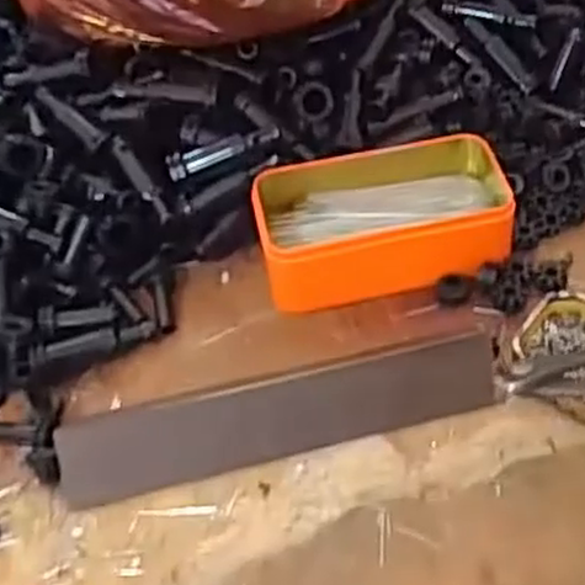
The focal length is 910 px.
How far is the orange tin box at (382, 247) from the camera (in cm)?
53.7
